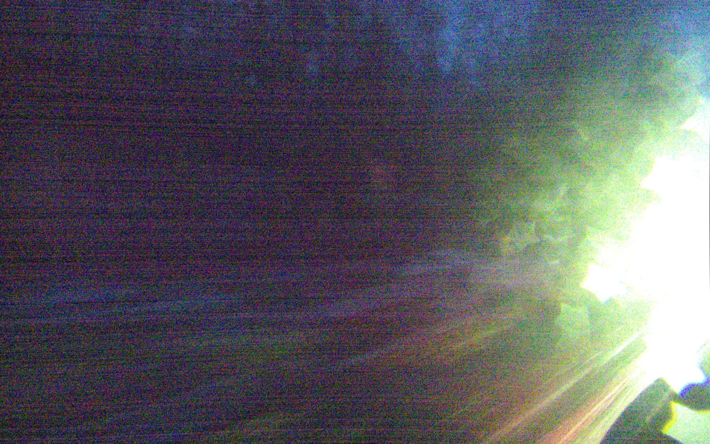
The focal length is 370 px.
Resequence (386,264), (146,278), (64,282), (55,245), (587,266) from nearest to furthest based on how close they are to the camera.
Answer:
(64,282)
(146,278)
(55,245)
(386,264)
(587,266)

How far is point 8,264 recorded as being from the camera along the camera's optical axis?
431cm

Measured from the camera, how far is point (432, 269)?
701 cm

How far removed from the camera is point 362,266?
6.95 metres

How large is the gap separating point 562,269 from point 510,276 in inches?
48.2

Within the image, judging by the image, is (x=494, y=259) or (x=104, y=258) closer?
(x=104, y=258)

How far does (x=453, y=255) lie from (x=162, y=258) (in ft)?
20.0

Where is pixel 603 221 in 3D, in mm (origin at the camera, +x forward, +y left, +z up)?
(18392, -12698, -151)

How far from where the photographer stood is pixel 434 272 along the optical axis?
679 cm

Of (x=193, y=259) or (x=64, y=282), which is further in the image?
(x=193, y=259)

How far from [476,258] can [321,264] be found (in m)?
3.75

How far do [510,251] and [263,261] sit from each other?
599 cm

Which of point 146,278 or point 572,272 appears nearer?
point 146,278

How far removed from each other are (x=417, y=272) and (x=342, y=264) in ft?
4.64

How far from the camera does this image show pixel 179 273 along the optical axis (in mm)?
4829

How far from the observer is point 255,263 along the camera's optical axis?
597 centimetres

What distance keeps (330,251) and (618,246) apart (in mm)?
9224

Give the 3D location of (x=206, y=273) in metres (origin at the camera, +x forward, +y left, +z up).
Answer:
(4.94, 1.94, -0.72)

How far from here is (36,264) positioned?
14.4 feet

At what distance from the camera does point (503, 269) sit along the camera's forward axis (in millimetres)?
7578

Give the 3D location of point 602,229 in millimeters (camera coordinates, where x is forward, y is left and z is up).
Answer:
(15574, -10692, -464)

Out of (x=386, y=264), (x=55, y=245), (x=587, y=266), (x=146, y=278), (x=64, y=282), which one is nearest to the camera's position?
(x=64, y=282)

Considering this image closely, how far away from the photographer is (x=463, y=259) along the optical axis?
27.1 ft
